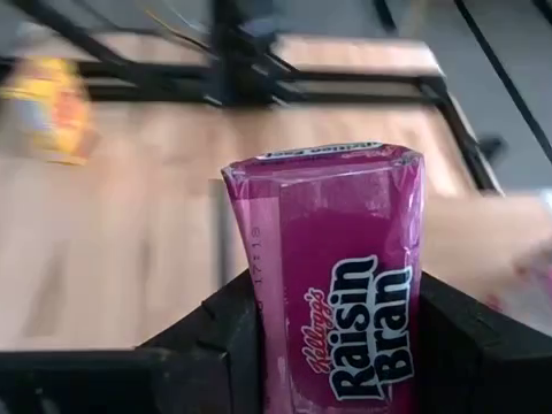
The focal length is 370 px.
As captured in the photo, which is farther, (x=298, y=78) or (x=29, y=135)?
(x=298, y=78)

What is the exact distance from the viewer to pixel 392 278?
0.072m

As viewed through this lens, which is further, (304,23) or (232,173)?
(304,23)

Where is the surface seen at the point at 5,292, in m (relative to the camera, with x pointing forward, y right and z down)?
(0.432, -0.302, 0.096)

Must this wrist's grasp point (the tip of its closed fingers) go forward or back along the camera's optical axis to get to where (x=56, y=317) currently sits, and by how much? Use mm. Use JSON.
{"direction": "forward", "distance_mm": 316}

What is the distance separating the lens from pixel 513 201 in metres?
0.389

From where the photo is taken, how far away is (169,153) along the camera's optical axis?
56.0 cm

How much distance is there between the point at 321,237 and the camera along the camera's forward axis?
0.072 metres

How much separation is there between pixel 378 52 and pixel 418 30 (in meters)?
1.940

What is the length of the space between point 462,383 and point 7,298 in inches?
19.66

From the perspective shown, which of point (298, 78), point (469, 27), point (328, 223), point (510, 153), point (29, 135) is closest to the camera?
point (328, 223)

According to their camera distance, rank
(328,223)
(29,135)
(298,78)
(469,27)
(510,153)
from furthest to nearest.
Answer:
1. (469,27)
2. (510,153)
3. (298,78)
4. (29,135)
5. (328,223)

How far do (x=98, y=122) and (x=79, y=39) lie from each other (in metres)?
0.117

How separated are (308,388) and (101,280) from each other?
1.420ft

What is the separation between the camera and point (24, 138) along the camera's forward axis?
54.8cm

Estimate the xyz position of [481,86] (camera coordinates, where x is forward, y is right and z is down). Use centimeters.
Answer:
(213.5, 122.3, -71.5)

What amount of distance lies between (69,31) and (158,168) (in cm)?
20.8

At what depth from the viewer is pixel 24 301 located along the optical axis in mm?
429

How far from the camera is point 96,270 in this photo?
17.97 inches

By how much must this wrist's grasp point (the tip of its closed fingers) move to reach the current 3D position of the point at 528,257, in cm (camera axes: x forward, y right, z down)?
(24.2, 23.2, 3.1)

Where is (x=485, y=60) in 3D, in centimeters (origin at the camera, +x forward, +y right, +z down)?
(228.1, 133.8, -93.4)

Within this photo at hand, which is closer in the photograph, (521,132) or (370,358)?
(370,358)

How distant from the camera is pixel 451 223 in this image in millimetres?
365

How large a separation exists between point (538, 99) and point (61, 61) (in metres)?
2.538

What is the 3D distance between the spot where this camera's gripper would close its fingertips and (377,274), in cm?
3.7

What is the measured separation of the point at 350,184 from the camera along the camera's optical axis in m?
0.070

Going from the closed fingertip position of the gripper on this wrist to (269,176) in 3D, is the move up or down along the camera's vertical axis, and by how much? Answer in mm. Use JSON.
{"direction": "up", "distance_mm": 24}
